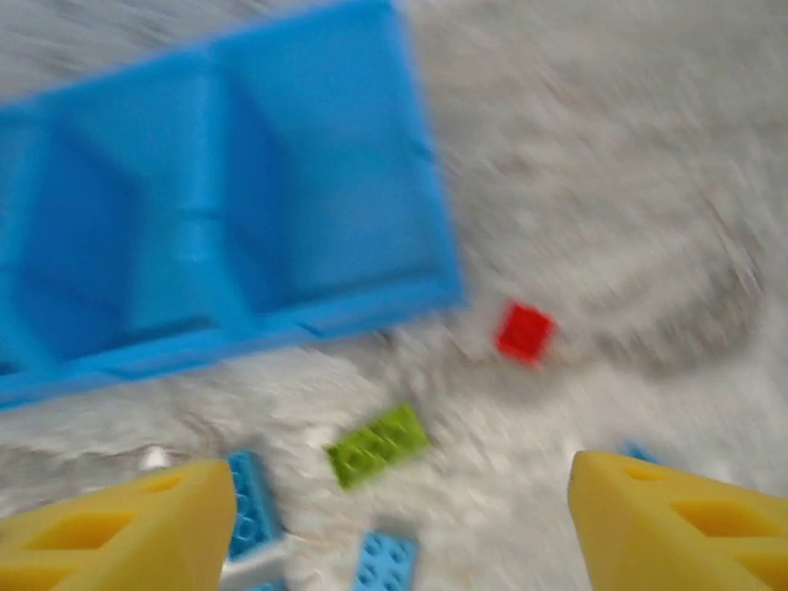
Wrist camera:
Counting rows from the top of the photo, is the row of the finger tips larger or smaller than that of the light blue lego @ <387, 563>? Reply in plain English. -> The row number is smaller for the finger tips.
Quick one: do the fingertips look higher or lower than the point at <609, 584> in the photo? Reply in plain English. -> In the photo, the fingertips appear higher than the point at <609, 584>.
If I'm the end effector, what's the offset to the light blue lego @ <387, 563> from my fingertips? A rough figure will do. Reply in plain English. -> 0 inches to the left, 8 inches down and 5 inches forward, relative to the hand.
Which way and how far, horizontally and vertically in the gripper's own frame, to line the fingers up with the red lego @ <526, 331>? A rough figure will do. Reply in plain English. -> To line the gripper up with the red lego @ <526, 331> in its own frame, it should move 3 inches to the right and 3 inches down.
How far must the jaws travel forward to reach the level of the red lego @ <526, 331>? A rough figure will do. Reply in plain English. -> Roughly 8 inches.
